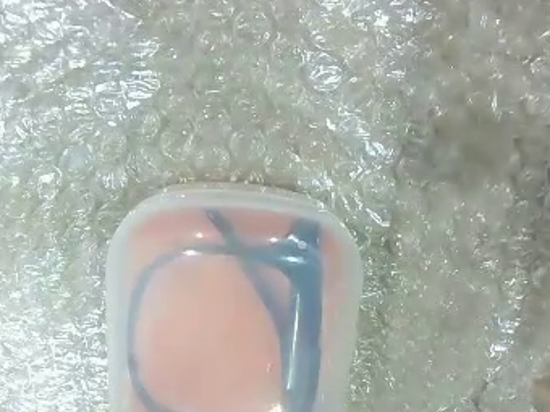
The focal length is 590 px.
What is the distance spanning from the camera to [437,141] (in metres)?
0.145

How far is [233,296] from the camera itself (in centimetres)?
14.0

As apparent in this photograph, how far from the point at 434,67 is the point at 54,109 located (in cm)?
9.8

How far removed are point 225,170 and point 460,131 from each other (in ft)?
0.198

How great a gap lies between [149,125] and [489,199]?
89 millimetres

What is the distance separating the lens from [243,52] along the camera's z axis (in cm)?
14.3

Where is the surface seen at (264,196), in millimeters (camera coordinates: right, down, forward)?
(-3, -2, 141)

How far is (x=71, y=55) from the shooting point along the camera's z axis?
0.142 m

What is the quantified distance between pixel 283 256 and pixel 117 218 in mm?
47

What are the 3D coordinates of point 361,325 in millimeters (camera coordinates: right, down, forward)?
(23, 31, 149)

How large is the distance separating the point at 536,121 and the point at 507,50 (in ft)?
0.064

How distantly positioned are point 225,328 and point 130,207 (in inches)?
1.61

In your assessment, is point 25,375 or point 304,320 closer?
point 304,320

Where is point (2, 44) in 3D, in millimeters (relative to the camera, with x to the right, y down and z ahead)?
(-71, -45, 139)

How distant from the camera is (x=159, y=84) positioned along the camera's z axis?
145mm

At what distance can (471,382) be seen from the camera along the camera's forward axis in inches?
6.02

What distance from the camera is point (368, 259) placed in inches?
5.84

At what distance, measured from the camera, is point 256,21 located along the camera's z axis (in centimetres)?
14.2

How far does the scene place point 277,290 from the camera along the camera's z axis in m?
0.139
